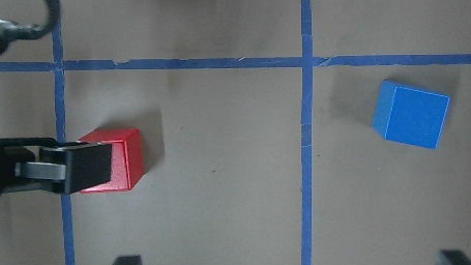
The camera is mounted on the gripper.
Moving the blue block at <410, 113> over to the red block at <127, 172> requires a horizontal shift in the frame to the left.
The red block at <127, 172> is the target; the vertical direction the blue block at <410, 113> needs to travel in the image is down.
